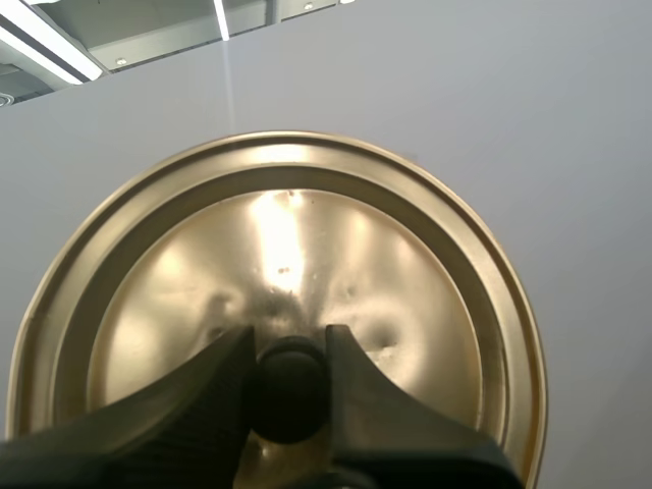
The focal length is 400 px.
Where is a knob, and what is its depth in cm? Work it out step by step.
Pixel: (289, 392)
Edges: (286, 337), (286, 443)
Size in the image = 443 - 337 = 106 px
Physical size: about 2.9 cm
Distance from the camera = focal length * physical size / size in the image = 400 * 2.9 / 106 = 10.9 cm
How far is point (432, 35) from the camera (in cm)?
35.1
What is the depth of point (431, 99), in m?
0.35
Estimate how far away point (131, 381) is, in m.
0.14
